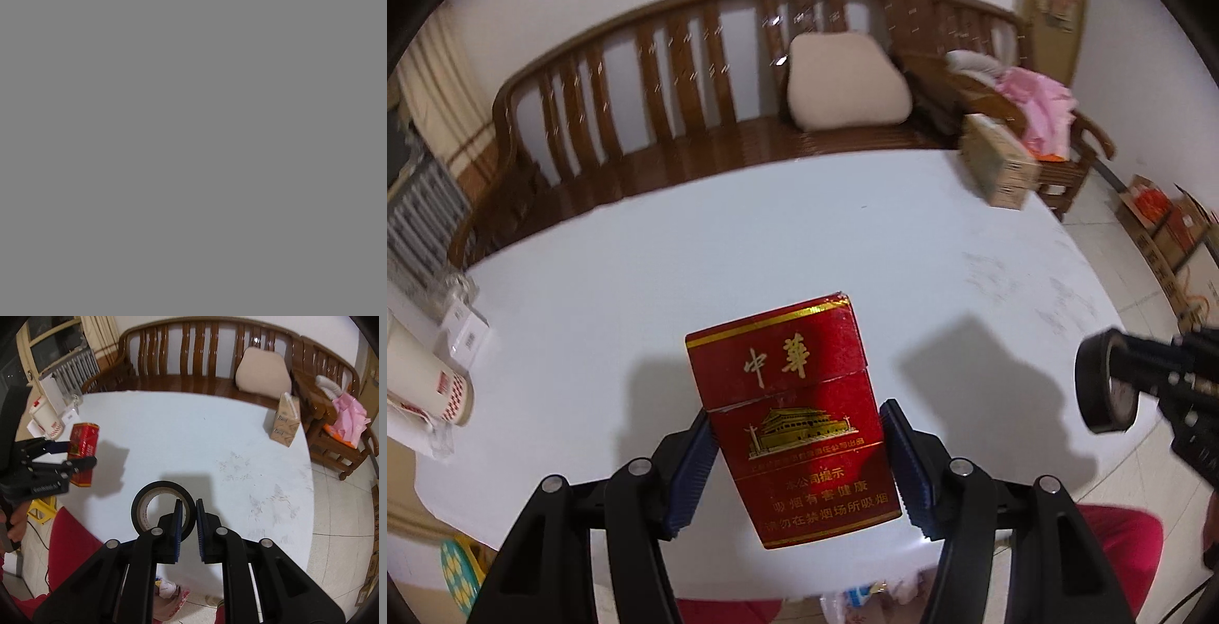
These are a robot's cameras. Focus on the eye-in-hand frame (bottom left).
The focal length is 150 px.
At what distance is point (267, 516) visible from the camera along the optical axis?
0.693 ft

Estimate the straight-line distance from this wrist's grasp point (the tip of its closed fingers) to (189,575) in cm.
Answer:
13.2

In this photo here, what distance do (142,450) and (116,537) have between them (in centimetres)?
19.3

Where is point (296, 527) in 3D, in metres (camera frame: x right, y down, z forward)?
(0.187, 0.105, 0.190)

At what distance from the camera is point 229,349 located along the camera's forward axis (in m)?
0.869

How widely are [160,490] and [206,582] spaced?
166 mm

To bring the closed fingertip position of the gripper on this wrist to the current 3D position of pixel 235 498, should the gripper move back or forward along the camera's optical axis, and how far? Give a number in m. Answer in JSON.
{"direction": "forward", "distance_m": 0.108}

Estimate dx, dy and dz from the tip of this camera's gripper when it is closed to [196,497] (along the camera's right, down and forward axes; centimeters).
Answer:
(1.1, 1.2, 11.6)

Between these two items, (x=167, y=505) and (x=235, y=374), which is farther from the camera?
(x=235, y=374)

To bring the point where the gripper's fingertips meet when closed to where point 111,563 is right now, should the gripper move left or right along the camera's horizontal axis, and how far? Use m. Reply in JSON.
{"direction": "left", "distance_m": 0.035}

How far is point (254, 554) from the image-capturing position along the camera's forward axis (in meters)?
0.060

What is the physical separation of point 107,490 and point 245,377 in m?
0.991

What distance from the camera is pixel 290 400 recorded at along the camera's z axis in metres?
0.264

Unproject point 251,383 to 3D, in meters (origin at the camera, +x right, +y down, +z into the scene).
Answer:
(0.409, -0.564, 0.788)

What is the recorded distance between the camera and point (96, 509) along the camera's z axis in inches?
9.66

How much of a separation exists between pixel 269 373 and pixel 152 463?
3.226ft

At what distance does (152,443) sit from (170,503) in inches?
6.04

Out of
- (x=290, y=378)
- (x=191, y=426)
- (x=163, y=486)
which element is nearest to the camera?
(x=163, y=486)

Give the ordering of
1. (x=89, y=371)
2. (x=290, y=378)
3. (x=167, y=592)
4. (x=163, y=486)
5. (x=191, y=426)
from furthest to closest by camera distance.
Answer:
(x=89, y=371)
(x=290, y=378)
(x=191, y=426)
(x=167, y=592)
(x=163, y=486)

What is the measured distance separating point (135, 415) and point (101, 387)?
103.6 cm

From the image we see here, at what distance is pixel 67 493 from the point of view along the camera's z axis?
0.268m

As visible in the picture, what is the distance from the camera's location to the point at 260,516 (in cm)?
21.3

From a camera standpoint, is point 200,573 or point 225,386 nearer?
point 200,573

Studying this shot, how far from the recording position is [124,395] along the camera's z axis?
492 millimetres

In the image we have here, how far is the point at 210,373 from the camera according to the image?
100.7 cm

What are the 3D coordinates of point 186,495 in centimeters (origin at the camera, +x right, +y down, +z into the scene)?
(-0.3, 2.2, 11.6)

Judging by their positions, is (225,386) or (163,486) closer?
(163,486)
